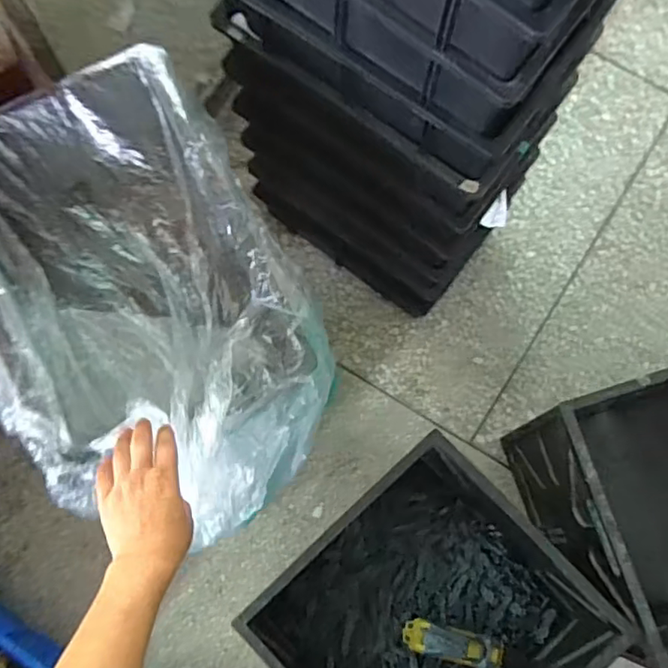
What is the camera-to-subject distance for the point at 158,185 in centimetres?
79.5

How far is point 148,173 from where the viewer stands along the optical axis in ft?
2.605

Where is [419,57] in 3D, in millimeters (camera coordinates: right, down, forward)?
(91, -280, 711)

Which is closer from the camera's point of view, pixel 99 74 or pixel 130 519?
pixel 130 519

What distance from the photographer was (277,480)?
0.835 meters

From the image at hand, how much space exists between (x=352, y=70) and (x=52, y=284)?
446 mm

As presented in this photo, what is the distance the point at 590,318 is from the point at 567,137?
39.3 cm

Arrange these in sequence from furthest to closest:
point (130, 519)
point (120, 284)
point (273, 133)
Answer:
1. point (273, 133)
2. point (120, 284)
3. point (130, 519)

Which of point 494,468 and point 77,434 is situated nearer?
point 77,434

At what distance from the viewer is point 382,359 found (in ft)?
4.045

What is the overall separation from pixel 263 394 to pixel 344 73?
431 millimetres

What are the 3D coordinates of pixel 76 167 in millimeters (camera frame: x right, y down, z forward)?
(-317, -188, 772)

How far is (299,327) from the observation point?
0.653 m

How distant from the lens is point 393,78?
75.9 cm

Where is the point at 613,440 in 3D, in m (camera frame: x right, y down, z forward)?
(0.562, 0.228, 1.158)

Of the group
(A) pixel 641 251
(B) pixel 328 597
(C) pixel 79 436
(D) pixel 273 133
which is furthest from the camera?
(A) pixel 641 251

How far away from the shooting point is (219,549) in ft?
3.570

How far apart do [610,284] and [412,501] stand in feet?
2.081

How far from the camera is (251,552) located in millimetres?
1095

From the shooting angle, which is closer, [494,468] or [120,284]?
[120,284]

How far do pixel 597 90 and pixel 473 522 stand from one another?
968 mm

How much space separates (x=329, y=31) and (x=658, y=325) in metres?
0.883

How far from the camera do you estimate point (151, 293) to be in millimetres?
743
